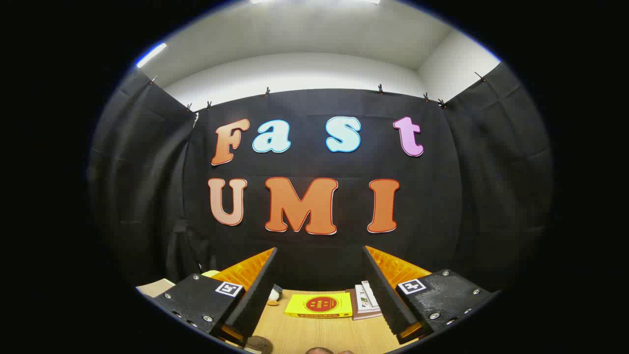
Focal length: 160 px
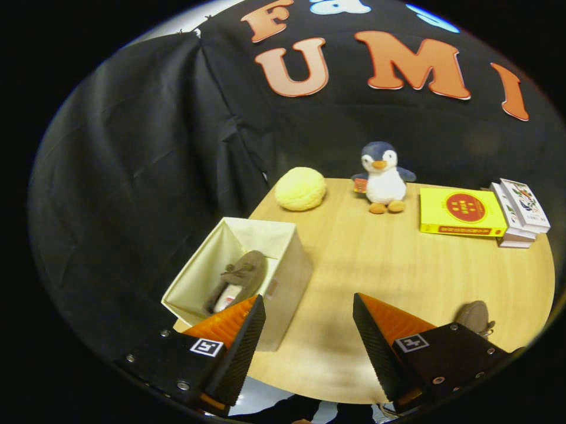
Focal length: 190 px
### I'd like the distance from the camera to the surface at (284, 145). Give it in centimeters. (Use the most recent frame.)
~94.6 cm.

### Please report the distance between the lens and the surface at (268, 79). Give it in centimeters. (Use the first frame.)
~101.1 cm.

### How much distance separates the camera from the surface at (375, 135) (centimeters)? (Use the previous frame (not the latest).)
~77.5 cm.

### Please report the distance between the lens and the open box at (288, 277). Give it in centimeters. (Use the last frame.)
~32.8 cm.

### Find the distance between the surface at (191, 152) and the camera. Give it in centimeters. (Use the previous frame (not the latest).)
~89.2 cm.

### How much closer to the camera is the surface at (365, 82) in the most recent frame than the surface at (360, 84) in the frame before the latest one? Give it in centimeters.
48.3 cm.

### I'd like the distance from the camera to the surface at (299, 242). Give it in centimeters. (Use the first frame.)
~75.0 cm.

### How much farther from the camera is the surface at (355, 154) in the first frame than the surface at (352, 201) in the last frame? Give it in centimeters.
17.8 cm.

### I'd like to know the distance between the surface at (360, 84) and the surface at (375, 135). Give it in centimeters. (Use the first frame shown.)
~58.9 cm.

